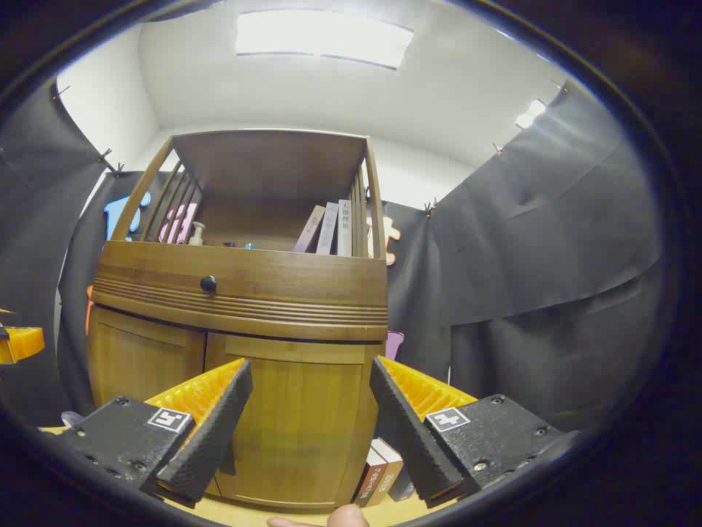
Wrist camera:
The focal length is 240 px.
closer one? pixel x=316, y=332 / pixel x=416, y=424
Return JSON.
=> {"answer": "pixel x=416, y=424"}
If I'm looking through this camera, how far away is pixel x=425, y=260? Measure in centimetres. Return JSON.
=> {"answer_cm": 118.1}
Compute the depth of pixel x=334, y=414 in camera coordinates. Measure in centimetres. Return JSON.
=> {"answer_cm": 28.4}
Please compare pixel x=305, y=353 and pixel x=360, y=125 and say which is nearer to the camera. Return JSON.
=> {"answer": "pixel x=305, y=353"}
what depth is pixel x=197, y=318 at
Measure in centimetres. Return JSON.
=> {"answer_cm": 28.2}
distance from pixel x=360, y=125 to pixel x=305, y=353? Measure in centimetres. Return JSON.
=> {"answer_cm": 242.5}
